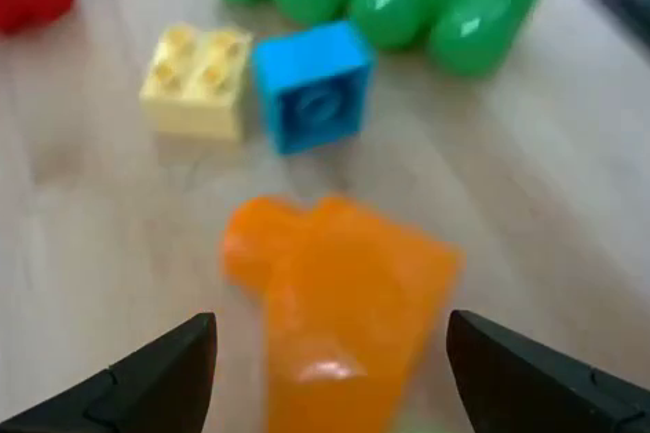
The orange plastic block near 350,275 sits 1.5 cm from the gripper's fingertips.
